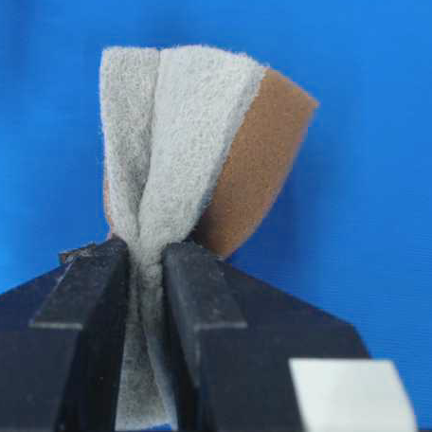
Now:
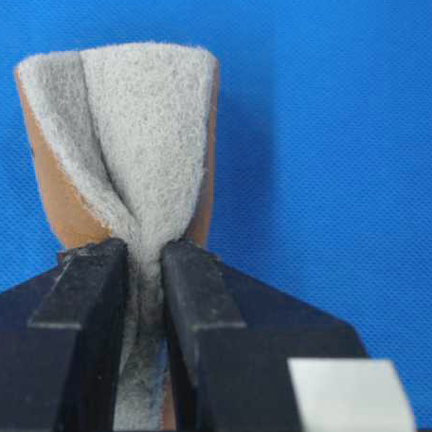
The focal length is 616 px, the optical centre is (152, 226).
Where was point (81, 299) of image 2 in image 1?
on the gripper
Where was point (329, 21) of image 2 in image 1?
out of view
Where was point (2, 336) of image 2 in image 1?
on the gripper
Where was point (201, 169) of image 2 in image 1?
moved
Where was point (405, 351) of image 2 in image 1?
out of view
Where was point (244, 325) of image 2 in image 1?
on the gripper
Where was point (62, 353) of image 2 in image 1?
on the gripper
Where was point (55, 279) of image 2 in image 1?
on the gripper
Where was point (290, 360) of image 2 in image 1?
on the gripper
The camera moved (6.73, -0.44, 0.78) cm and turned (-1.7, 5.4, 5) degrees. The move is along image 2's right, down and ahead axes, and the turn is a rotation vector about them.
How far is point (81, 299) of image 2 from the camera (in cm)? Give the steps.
Same point in image 1: it moves with the camera, so can't triangulate
Depth by eye ≈ 9.5 cm
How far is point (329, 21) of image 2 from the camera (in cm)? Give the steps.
Same point in image 1: out of view, so can't triangulate
Depth by eye ≈ 19.8 cm
